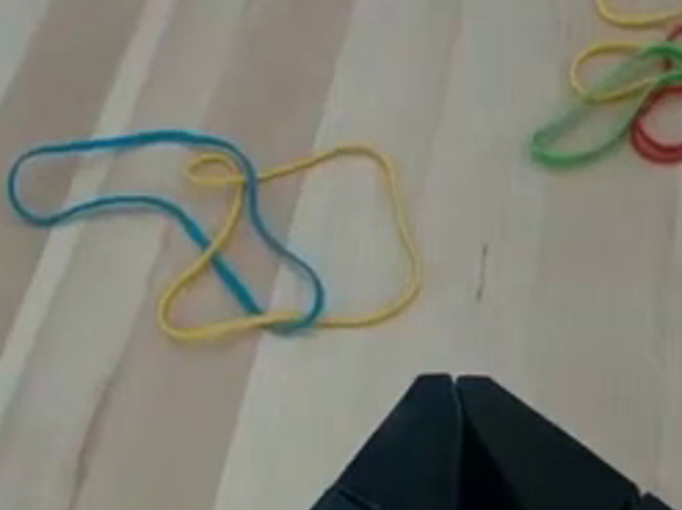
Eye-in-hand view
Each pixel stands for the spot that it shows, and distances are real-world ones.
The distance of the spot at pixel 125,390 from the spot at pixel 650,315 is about 187 mm.
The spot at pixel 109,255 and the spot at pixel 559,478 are 290 mm apart.
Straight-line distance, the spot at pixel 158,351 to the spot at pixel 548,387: 138 mm.
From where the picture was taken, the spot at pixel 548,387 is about 304 mm away.
